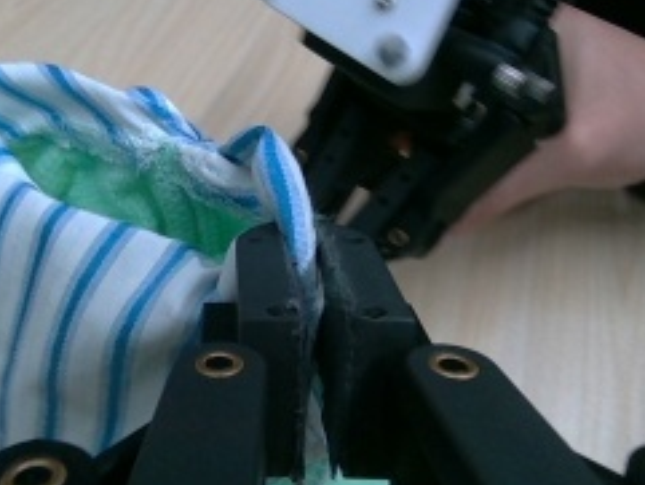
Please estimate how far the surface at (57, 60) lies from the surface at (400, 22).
about 25.1 cm

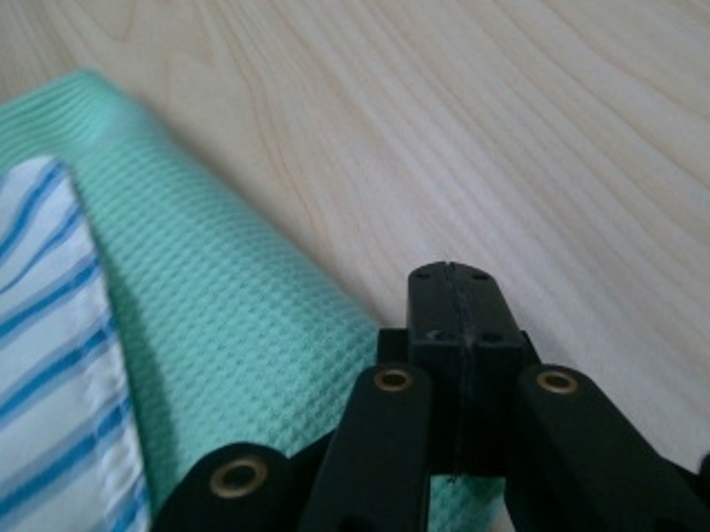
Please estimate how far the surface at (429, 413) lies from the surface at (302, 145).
about 10.7 cm

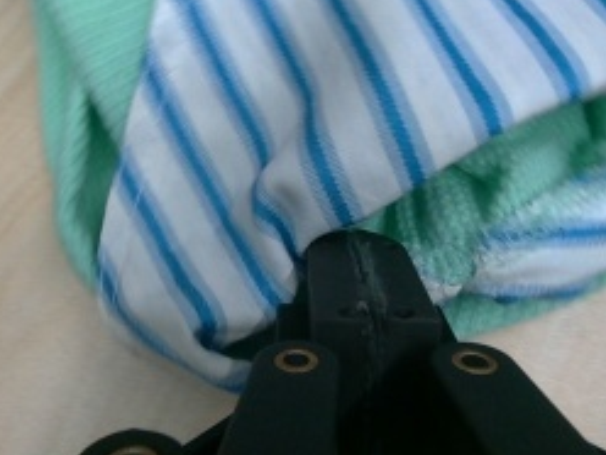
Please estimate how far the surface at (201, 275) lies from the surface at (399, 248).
about 3.5 cm

